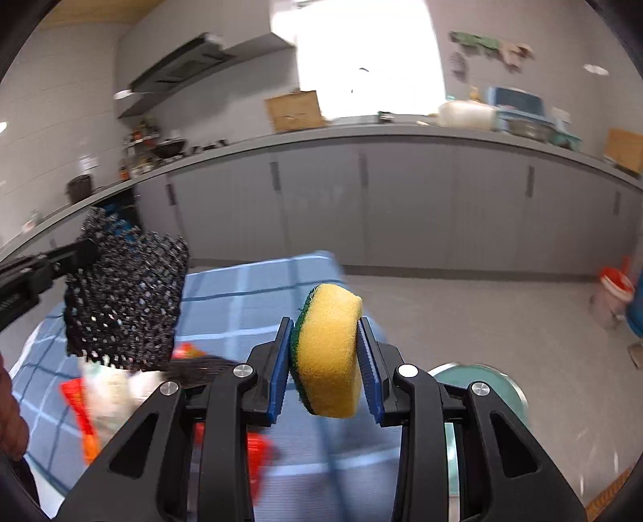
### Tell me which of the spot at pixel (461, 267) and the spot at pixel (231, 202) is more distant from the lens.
The spot at pixel (231, 202)

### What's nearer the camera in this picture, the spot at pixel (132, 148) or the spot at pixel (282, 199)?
The spot at pixel (282, 199)

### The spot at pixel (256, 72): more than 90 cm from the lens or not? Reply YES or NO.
YES

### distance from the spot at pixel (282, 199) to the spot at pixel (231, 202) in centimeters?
33 cm

